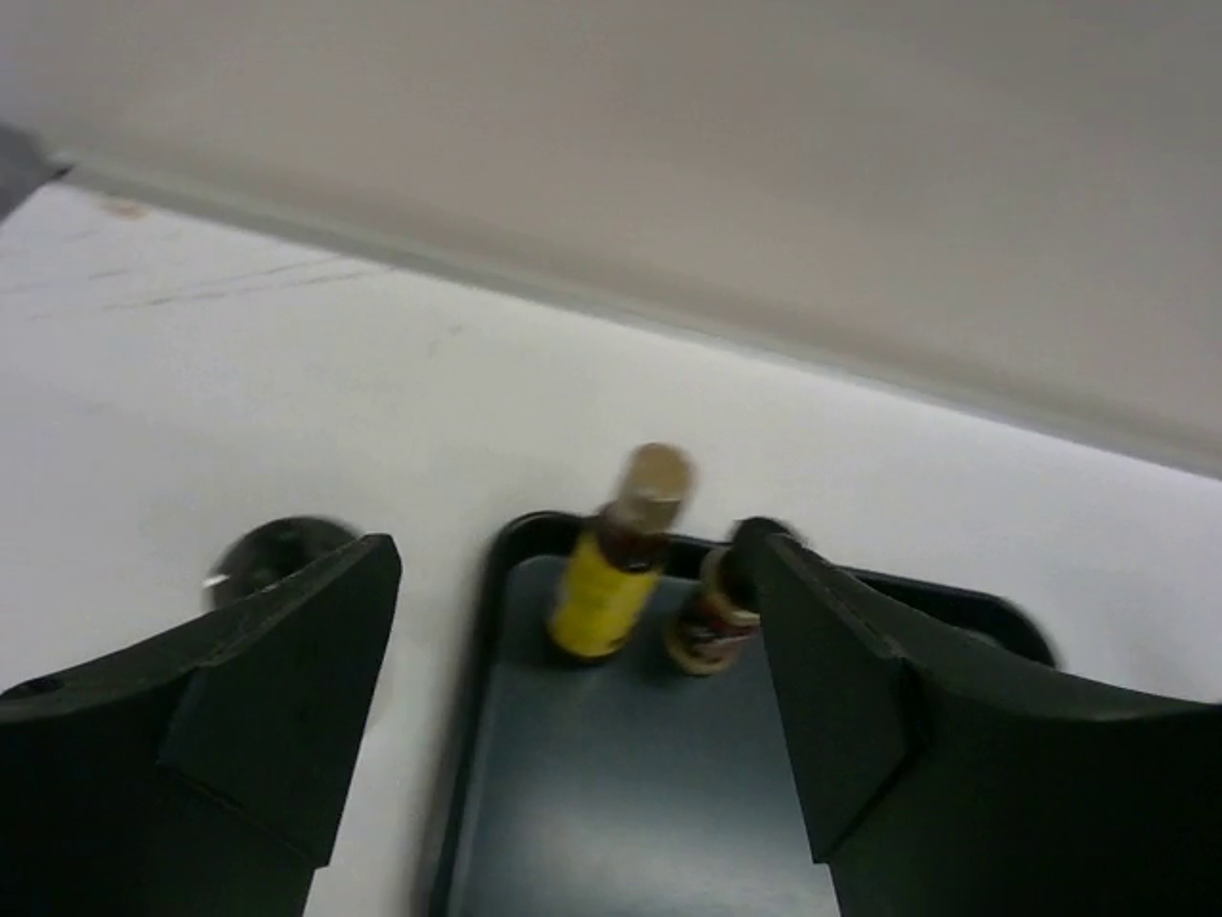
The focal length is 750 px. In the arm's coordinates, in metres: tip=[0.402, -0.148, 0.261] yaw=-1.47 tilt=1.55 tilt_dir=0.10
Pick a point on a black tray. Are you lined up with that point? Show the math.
Black tray: pixel (621, 788)
Where the gripper would land if lowered vertically: (456, 828)
Gap right in the image ≈ 0.078 m
Gap up in the image ≈ 0.022 m
Image right, in the arm's axes = (cos(yaw), sin(yaw)) = (cos(-1.47), sin(-1.47)) = (0.101, -0.995)
Image up, in the arm's axes = (-sin(yaw), cos(yaw)) = (0.995, 0.101)
Move = gap right * image right + gap up * image up = 0.078 * (0.101, -0.995) + 0.022 * (0.995, 0.101) = (0.030, -0.075) m
Target = tip + move = (0.402, -0.148) + (0.030, -0.075) = (0.432, -0.223) m
Distance to move = sqrt(0.030^2 + (-0.075)^2) = 0.081 m
Lined up (within 0.02 m)? 0.081 >= 0.02, so no
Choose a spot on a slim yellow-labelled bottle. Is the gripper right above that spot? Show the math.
Slim yellow-labelled bottle: pixel (617, 562)
Where the gripper would land if lowered vertically: (456, 828)
Gap right in the image ≈ 0.047 m
Gap up in the image ≈ 0.084 m
Image right, in the arm's axes = (cos(yaw), sin(yaw)) = (cos(-1.47), sin(-1.47)) = (0.101, -0.995)
Image up, in the arm's axes = (-sin(yaw), cos(yaw)) = (0.995, 0.101)
Move = gap right * image right + gap up * image up = 0.047 * (0.101, -0.995) + 0.084 * (0.995, 0.101) = (0.088, -0.038) m
Target = tip + move = (0.402, -0.148) + (0.088, -0.038) = (0.490, -0.186) m
Distance to move = sqrt(0.088^2 + (-0.038)^2) = 0.096 m
Lined up (within 0.02 m)? 0.096 >= 0.02, so no
